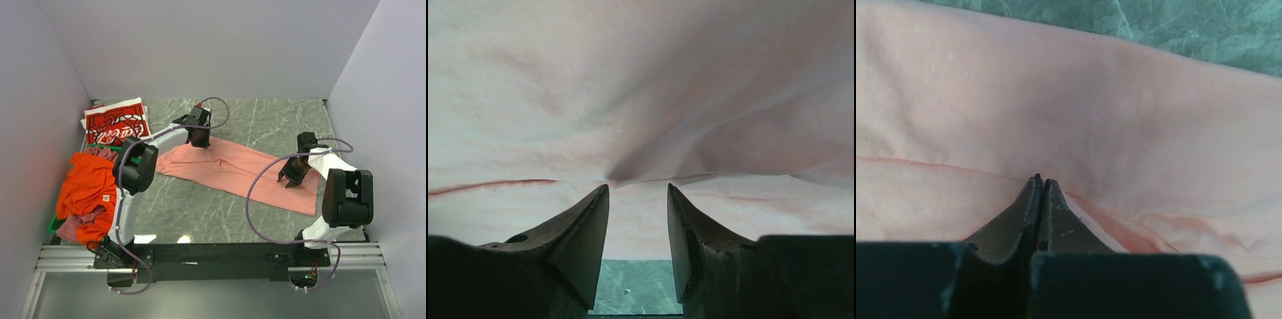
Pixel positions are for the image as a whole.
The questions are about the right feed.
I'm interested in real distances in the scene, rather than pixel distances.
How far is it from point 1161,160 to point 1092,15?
0.08m

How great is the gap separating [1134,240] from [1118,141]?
0.184 ft

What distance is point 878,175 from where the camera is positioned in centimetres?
14.3

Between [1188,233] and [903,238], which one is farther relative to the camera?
[1188,233]

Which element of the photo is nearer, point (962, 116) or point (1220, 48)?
point (962, 116)

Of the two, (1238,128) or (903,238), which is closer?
(903,238)

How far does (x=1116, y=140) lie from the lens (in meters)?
0.16

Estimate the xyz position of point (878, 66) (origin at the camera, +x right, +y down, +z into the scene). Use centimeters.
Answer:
(-7.4, -3.7, 12.8)

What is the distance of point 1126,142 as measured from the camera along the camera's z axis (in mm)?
166

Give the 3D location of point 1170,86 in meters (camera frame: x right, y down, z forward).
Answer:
(0.047, -0.034, 0.159)

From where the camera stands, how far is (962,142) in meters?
0.15

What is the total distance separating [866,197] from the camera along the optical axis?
0.15 m

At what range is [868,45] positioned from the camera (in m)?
0.12

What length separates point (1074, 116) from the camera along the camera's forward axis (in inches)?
6.13

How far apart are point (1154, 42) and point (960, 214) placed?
0.12m

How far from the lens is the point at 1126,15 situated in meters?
0.15

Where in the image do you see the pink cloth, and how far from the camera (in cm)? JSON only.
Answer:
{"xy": [1069, 101], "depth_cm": 15.3}

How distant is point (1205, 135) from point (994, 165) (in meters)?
0.11
